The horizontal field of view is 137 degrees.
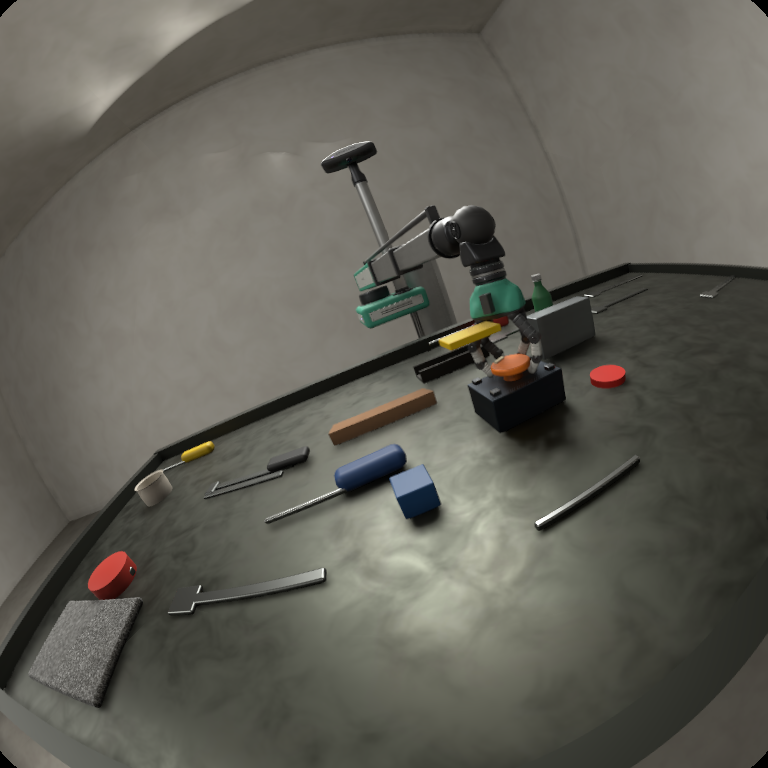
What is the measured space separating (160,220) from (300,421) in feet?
10.55

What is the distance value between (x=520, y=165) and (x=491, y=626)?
415.0cm

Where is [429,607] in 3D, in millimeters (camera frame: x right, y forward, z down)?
(43, 251, 212)

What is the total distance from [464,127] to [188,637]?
419.2 cm

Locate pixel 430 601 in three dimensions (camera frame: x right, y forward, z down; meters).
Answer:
(0.045, 0.257, 0.210)

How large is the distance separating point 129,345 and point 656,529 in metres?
4.05

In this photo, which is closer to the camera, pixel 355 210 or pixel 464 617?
pixel 464 617

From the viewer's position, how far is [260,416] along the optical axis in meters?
1.07

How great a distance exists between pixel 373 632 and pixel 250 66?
4.47 metres

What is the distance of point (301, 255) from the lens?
287.0cm

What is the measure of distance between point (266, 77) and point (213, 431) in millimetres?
3815

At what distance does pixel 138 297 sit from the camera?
2.65 m

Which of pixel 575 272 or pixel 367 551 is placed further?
pixel 575 272

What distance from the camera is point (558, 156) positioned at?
8.994ft

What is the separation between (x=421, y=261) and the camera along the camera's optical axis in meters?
0.67

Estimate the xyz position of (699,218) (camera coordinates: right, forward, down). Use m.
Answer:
(2.682, 1.495, -1.407)

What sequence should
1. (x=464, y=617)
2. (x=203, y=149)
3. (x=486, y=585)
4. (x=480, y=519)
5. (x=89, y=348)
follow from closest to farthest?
(x=464, y=617)
(x=486, y=585)
(x=480, y=519)
(x=203, y=149)
(x=89, y=348)

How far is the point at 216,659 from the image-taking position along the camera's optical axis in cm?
23.0

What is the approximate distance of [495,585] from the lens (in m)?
0.25

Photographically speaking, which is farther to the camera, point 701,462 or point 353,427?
point 353,427

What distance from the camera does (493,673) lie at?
16.6 cm

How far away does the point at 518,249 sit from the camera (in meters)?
3.17

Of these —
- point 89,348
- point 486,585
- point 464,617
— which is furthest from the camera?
point 89,348
